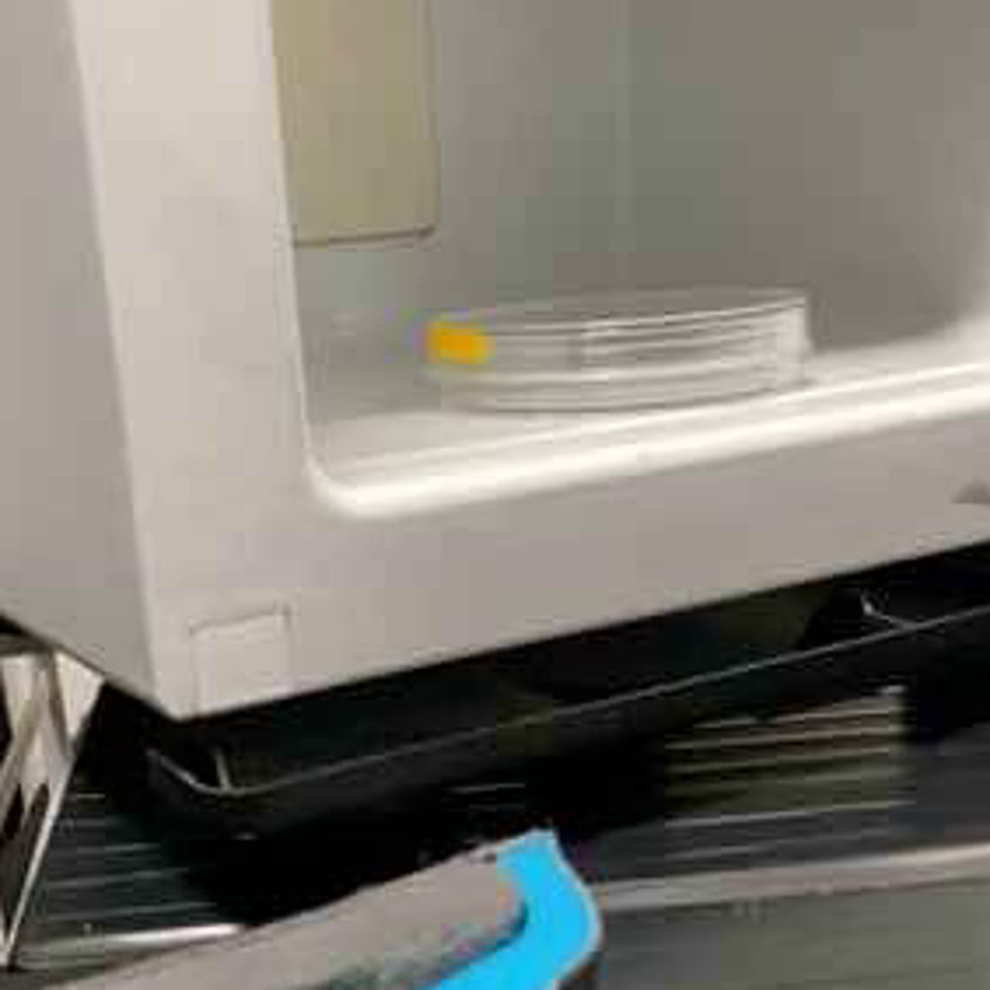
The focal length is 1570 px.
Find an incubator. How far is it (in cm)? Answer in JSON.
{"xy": [50, 281], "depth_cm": 28.4}
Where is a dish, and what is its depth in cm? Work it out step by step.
Pixel: (624, 341)
Edge pixels: (424, 366), (808, 339)
Size in pixels = sqrt((808 - 424)**2 + (366 - 339)**2) = 385 px
True size ~ 9.3 cm
Depth = focal length * true size / size in pixels = 1570 * 9.3 / 385 = 37.9 cm
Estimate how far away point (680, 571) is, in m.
0.324
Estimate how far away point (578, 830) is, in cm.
32.1
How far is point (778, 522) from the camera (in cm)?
33.4
